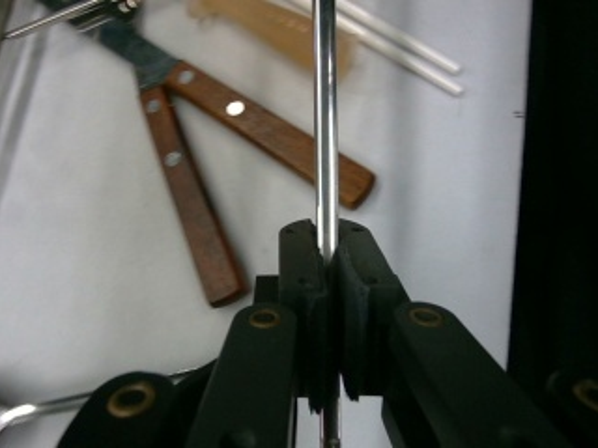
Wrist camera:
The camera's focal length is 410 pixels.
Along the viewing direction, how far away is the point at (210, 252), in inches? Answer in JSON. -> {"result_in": 5.9}
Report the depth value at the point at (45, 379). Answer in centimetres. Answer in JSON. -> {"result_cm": 16.2}
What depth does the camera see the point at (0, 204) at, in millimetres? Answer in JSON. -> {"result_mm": 184}
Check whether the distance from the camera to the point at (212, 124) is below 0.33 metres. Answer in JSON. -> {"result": true}
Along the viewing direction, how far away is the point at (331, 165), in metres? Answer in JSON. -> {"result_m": 0.095}
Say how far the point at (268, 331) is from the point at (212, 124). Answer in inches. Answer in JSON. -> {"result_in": 5.0}
